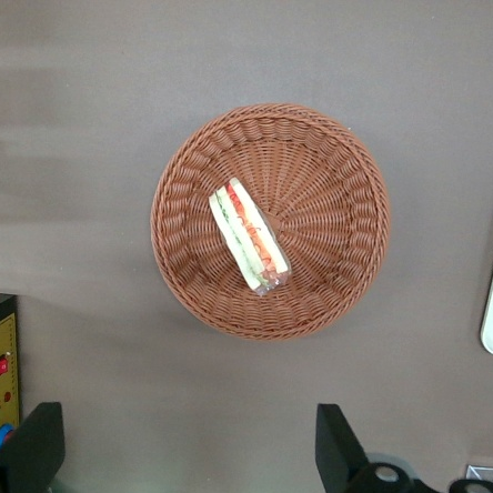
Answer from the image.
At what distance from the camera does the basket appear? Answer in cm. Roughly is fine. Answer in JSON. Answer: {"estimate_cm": 56}
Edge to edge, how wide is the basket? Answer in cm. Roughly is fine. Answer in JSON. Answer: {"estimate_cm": 29}
